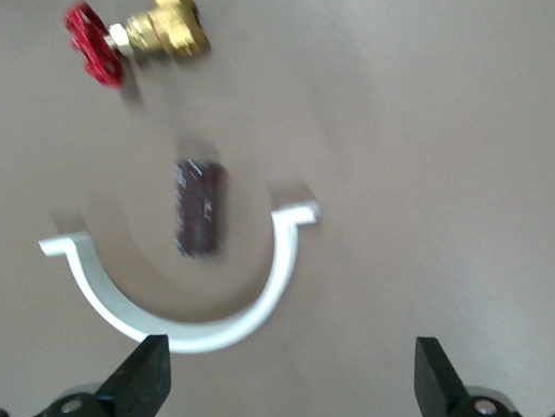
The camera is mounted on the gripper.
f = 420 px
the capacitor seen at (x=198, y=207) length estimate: 6.7 centimeters
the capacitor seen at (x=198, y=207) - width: 3.3 centimeters
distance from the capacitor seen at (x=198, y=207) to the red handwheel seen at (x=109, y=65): 10.4 centimeters
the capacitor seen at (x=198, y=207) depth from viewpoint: 27.6 centimeters
